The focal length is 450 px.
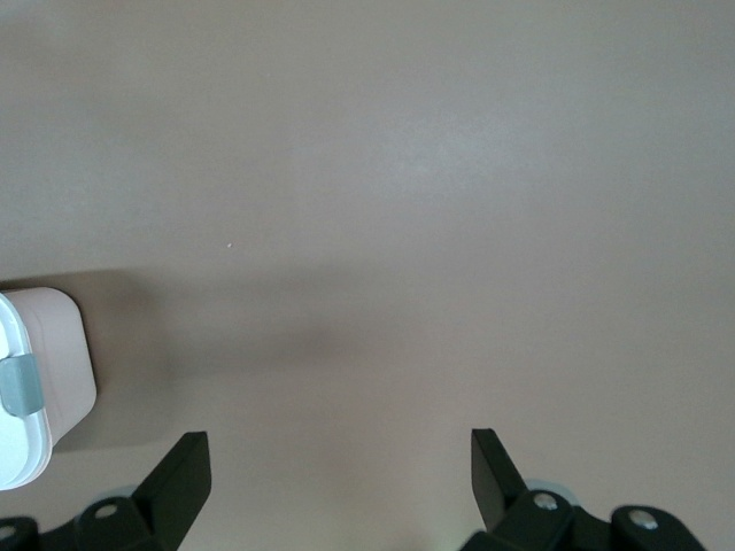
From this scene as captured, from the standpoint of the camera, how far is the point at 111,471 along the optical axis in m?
0.666

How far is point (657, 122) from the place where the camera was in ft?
1.865

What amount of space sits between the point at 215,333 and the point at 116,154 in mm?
273

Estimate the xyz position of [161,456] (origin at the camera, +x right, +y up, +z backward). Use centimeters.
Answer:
(-31.3, -26.8, -66.0)

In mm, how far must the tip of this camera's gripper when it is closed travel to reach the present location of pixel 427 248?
457

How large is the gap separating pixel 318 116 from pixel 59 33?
1.129 ft

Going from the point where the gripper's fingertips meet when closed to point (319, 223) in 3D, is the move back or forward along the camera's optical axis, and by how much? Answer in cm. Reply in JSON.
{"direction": "forward", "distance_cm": 43.4}

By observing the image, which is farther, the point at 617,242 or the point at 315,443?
the point at 315,443

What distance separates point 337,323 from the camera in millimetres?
621

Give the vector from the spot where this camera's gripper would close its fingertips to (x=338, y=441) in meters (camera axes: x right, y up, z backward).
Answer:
(-0.036, -0.182, -0.488)

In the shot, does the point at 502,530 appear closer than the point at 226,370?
Yes

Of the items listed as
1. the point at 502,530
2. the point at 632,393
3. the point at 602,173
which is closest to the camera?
the point at 502,530

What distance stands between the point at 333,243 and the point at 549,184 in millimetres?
297

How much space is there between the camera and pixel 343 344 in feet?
2.055

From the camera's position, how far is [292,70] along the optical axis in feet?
1.851

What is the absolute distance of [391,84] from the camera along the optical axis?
565 mm

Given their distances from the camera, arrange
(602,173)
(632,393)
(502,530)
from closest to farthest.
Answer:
(502,530), (602,173), (632,393)

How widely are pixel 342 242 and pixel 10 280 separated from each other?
46.9cm

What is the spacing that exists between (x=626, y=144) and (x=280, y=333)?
1.728 feet

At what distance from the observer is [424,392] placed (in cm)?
63.7

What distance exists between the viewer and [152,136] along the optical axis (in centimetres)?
58.1

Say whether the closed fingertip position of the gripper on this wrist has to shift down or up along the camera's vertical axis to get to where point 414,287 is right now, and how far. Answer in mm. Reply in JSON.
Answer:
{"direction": "up", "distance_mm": 46}

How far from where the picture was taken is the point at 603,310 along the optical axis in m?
0.612

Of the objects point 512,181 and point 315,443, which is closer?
point 512,181

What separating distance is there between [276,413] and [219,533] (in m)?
0.223

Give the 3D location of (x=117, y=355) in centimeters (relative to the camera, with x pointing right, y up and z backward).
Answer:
(-36.3, -11.2, -63.4)

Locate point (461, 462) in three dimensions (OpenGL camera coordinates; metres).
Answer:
(0.135, -0.274, -0.655)
